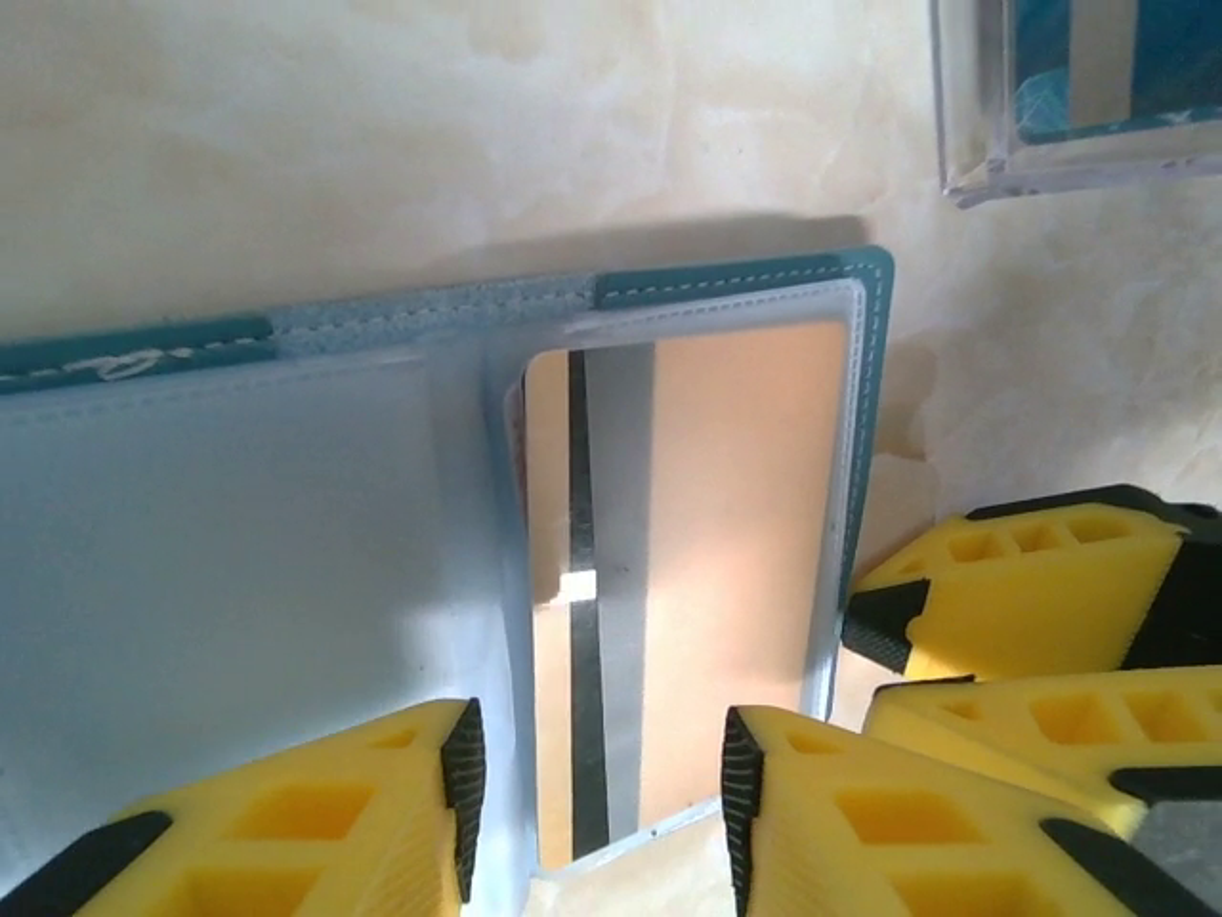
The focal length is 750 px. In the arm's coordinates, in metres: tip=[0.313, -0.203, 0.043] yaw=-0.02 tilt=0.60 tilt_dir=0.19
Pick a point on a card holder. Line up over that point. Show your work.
Card holder: at (230, 554)
Where the gripper would land: (533, 667)
Error right in the picture ≈ -0.035 m
Error up in the picture ≈ 0.022 m
Picture right, in the arm's axes = (cos(yaw), sin(yaw)) = (cos(-0.02), sin(-0.02)) = (1.000, -0.020)
Picture up, in the arm's axes = (-sin(yaw), cos(yaw)) = (0.020, 1.000)
Move = error right × picture right + error up × picture up = -0.035 × (1.000, -0.020) + 0.022 × (0.020, 1.000) = (-0.035, 0.023) m
New position = tip + move = (0.313, -0.203) + (-0.035, 0.023) = (0.278, -0.180) m
Distance to move = √((-0.035)² + 0.023²) = 0.042 m
Lined up before moving (within 0.02 m)? 0.042 ≥ 0.02, so no
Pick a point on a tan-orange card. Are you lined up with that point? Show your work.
Tan-orange card: at (736, 554)
Where the gripper would land: (533, 667)
Error right in the picture ≈ 0.037 m
Error up in the picture ≈ 0.010 m
Picture right, in the arm's axes = (cos(yaw), sin(yaw)) = (cos(-0.02), sin(-0.02)) = (1.000, -0.020)
Picture up, in the arm's axes = (-sin(yaw), cos(yaw)) = (0.020, 1.000)
Move = error right × picture right + error up × picture up = 0.037 × (1.000, -0.020) + 0.010 × (0.020, 1.000) = (0.037, 0.009) m
New position = tip + move = (0.313, -0.203) + (0.037, 0.009) = (0.350, -0.194) m
Distance to move = √(0.037² + 0.009²) = 0.038 m
Lined up (within 0.02 m)? 0.038 ≥ 0.02, so no
